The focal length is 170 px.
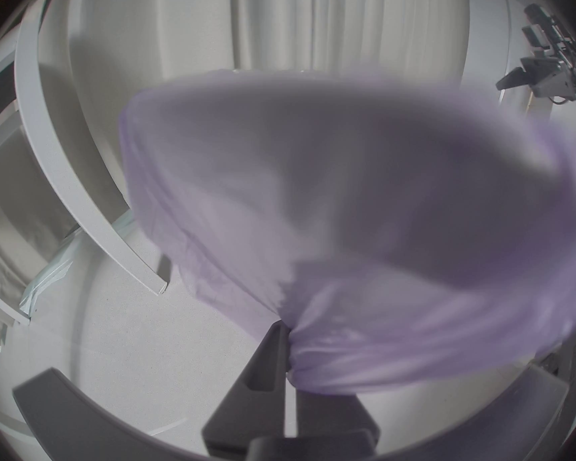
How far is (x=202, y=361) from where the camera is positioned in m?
0.178

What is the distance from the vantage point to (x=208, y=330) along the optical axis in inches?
8.13

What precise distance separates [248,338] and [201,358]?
7.0 centimetres

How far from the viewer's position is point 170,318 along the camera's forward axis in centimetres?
21.0

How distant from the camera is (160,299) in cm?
22.7

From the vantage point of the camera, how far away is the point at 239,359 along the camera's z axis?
0.186 metres

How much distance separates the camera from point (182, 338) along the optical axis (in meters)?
0.194

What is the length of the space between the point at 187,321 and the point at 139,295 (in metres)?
0.109

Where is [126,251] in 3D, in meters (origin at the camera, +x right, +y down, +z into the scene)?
(-0.197, 0.025, 0.161)

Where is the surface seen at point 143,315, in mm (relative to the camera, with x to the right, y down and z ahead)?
(-226, 133, 205)

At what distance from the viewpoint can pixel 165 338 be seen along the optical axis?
190mm

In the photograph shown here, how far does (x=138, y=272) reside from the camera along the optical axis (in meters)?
0.183

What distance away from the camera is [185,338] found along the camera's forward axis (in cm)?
19.5

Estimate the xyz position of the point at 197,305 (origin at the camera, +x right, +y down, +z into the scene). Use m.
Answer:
(-0.135, 0.112, 0.230)

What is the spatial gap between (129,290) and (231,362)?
22.1 centimetres
